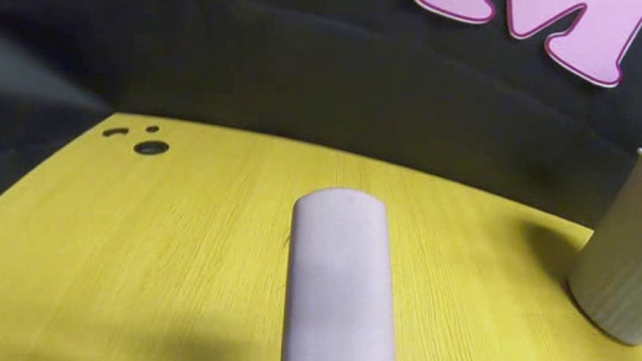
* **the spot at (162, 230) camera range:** 400 mm
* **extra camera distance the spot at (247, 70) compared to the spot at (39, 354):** 374 mm
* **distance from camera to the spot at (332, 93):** 616 mm
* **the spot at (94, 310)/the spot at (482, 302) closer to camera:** the spot at (94, 310)
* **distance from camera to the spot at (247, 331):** 298 mm
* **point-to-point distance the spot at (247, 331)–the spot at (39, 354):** 178 mm
